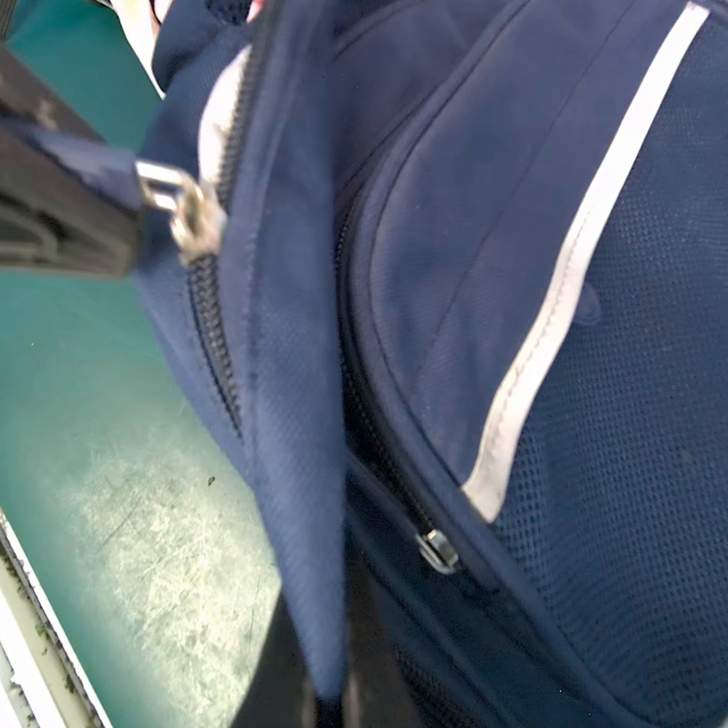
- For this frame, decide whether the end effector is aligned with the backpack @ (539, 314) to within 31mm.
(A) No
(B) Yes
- (A) No
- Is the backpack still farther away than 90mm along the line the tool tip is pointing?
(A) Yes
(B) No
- (B) No
